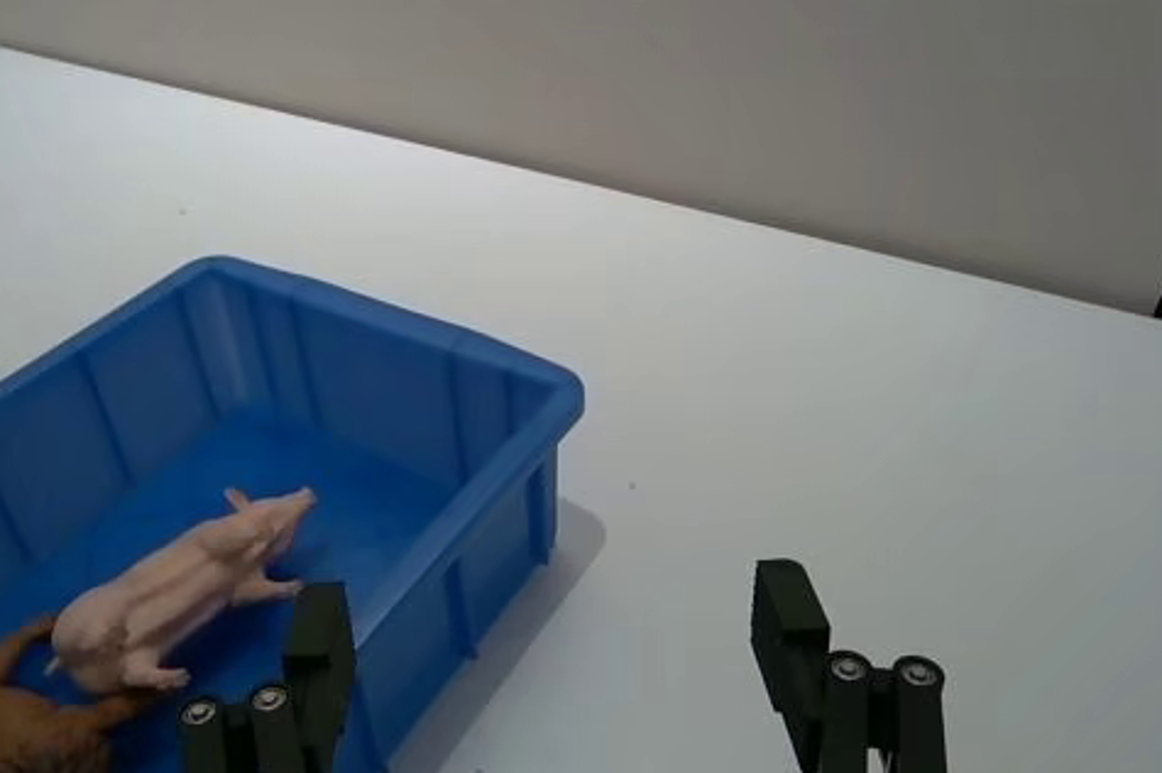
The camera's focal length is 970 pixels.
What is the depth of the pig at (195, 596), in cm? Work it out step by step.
Real size: about 8.2 cm
Edge pixels: (74, 680), (299, 525)
Size in the image = sqrt((299 - 74)^2 + (680 - 525)^2) = 273 px
Distance from the camera = focal length * real size / size in the image = 970 * 8.2 / 273 = 29.1 cm
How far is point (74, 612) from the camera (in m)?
0.29
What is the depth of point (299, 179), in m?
0.59
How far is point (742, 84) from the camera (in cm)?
50.1
